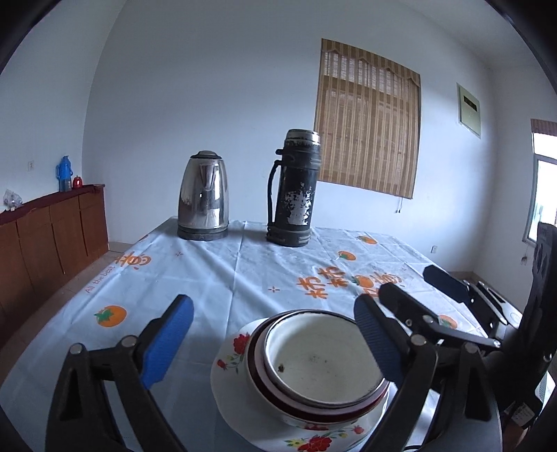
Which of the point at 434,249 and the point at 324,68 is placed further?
the point at 434,249

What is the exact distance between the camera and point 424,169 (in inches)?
70.32

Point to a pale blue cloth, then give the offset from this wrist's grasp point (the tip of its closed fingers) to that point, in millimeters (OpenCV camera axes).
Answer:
(243,278), offset (-56, 45, 284)

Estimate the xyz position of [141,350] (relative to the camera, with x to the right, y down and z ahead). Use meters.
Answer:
(-0.050, 0.043, 0.062)

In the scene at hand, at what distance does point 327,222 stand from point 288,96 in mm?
1228

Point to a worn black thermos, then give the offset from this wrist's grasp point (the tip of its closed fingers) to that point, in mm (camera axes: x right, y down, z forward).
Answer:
[296, 189], offset (64, -164, 429)

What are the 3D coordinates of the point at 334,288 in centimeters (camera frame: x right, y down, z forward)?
(12.6, 10.4, 41.3)

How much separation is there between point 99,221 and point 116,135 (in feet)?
3.07

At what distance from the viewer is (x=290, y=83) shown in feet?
4.97

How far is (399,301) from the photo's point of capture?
0.12 meters

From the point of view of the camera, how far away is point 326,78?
1.52m

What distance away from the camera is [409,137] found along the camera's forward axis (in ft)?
5.54

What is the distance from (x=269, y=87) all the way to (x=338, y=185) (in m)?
1.10

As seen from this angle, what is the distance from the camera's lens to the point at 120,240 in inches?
77.32

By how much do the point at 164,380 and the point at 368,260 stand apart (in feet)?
1.86

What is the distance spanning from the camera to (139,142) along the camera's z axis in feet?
5.35

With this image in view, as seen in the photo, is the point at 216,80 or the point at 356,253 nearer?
the point at 356,253

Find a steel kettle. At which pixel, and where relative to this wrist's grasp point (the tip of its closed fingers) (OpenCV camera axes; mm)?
[203, 196], offset (-187, -148, 424)

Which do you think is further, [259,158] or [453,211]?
[453,211]

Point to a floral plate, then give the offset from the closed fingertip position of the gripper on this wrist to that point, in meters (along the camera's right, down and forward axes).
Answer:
[236, 351], offset (-0.036, 0.083, 0.067)

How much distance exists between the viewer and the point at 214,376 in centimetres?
15.7
